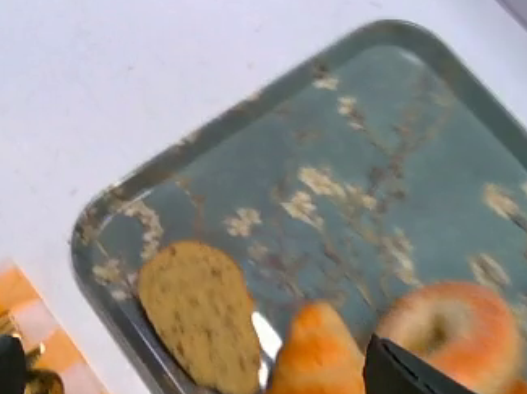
<question>The blue-grey blossom-patterned tray at (430, 159) stays where it is. Does the brown oval slice need to be moved left or right to reach it? Answer in JSON.</question>
<answer>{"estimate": "right"}</answer>
<question>From the bread, is the gripper toward the right or left edge of the image? Answer in JSON.</question>
<answer>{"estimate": "left"}</answer>
<question>which way does the bread move in the image to get to the blue-grey blossom-patterned tray at (430, 159), up or down? Answer in JSON.</question>
<answer>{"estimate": "up"}</answer>
<question>In the image, is the blue-grey blossom-patterned tray at (430, 159) up or down from the brown oval slice? Answer in JSON.</question>
<answer>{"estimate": "up"}</answer>
<question>Would going 50 cm forward take the gripper's fingertips beyond the blue-grey blossom-patterned tray at (430, 159)? Answer in JSON.</question>
<answer>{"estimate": true}</answer>
